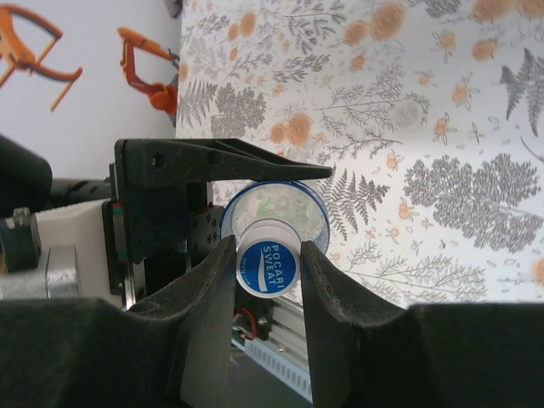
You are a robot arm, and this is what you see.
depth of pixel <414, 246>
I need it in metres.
Somewhere near 0.369 m.
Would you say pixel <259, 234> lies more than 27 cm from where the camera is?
nope
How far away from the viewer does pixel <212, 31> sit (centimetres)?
63.2 cm from the camera.
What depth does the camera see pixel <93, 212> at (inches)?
About 6.1 in.
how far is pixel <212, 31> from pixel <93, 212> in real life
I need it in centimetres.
They're about 57.9 cm apart.
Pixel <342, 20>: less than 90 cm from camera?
yep
